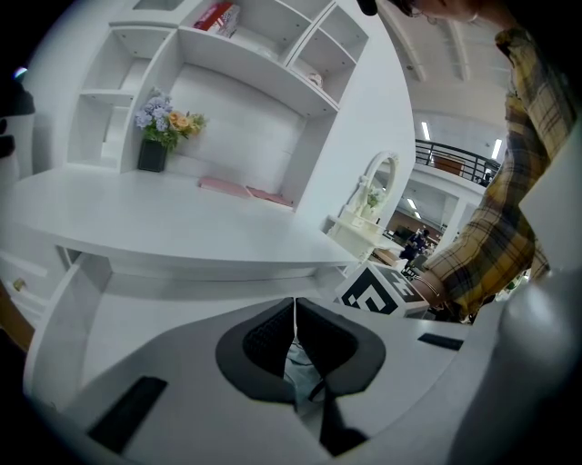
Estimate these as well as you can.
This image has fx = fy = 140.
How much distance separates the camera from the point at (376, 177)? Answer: Approximately 136.1 centimeters.
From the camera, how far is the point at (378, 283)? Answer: About 11.4 centimeters from the camera.
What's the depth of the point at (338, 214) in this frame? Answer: That's 118.2 centimeters.
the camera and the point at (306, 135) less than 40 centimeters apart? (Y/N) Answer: N
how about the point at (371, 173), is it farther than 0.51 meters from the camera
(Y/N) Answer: Y
